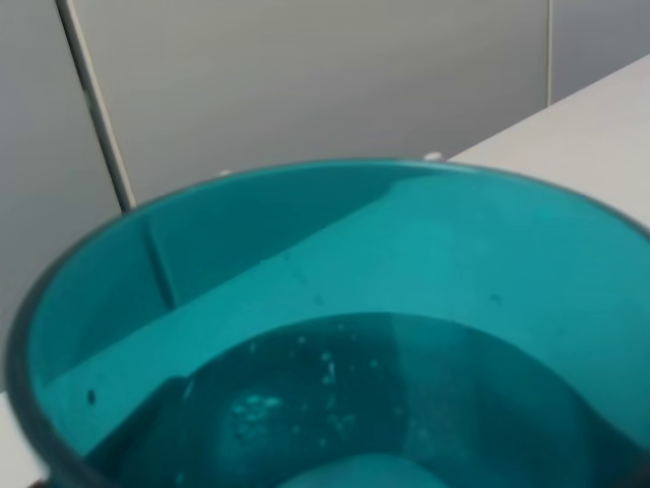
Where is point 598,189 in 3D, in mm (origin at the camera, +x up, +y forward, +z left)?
(24, 288, -127)

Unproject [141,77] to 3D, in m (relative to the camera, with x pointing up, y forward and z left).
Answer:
(0.089, 0.340, 0.100)

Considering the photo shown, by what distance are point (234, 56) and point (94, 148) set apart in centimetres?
9.6

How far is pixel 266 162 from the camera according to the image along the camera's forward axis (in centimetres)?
40.6

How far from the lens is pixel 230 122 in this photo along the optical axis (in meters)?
0.380

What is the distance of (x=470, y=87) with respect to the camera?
18.89 inches

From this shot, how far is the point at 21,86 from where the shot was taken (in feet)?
1.016

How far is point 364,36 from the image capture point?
1.343ft

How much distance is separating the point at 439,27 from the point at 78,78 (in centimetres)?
24.9

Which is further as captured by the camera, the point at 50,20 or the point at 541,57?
the point at 541,57

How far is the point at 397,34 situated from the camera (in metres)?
0.423

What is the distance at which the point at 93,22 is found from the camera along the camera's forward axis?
314mm

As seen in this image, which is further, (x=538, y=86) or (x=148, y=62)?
(x=538, y=86)

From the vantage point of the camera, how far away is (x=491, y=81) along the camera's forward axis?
1.604 feet

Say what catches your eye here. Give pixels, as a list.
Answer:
- cup [335, 255]

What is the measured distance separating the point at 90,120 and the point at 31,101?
31 mm

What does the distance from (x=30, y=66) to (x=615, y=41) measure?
1.606 ft
